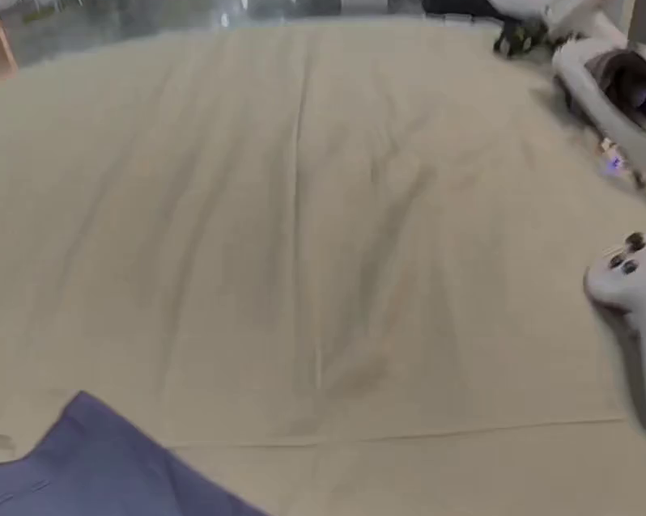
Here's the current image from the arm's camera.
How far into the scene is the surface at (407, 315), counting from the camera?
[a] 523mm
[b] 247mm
b
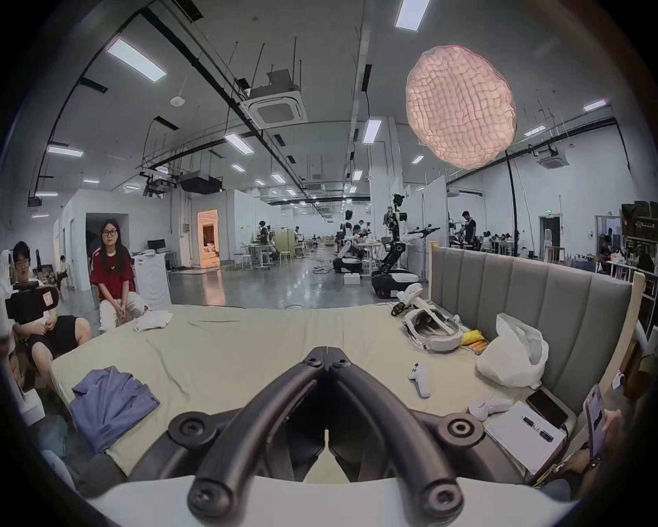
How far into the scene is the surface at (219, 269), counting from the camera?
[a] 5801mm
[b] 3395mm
a
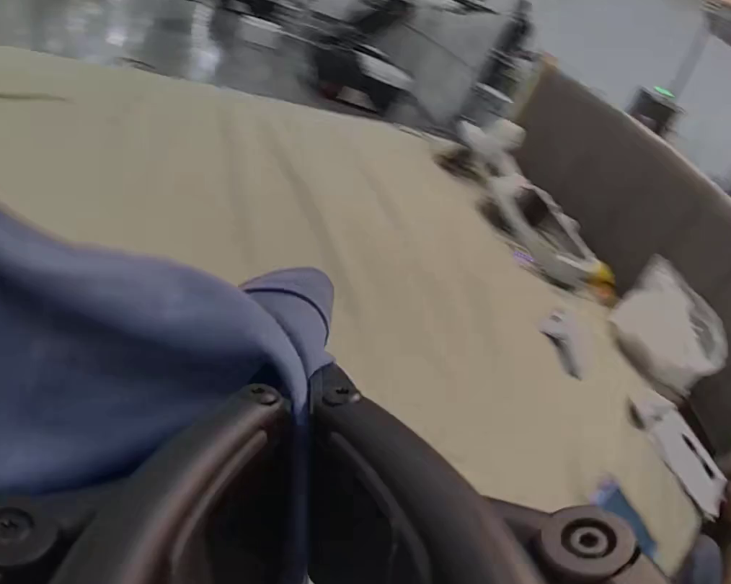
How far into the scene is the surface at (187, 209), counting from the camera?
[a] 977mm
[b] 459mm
b
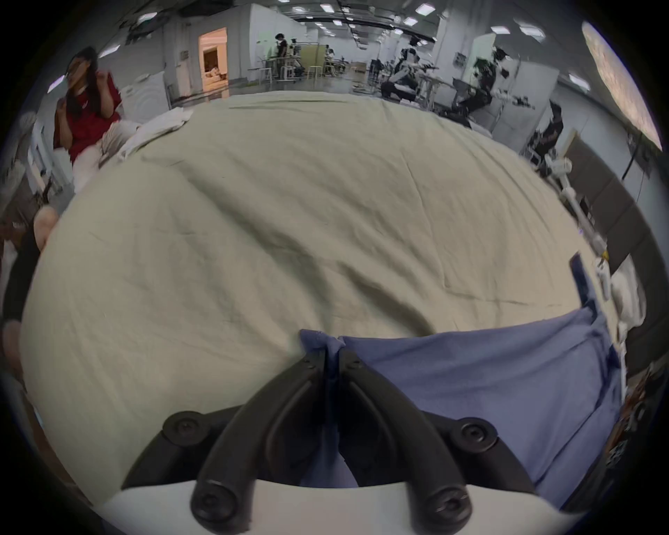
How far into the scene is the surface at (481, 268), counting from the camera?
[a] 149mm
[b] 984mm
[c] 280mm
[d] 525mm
a
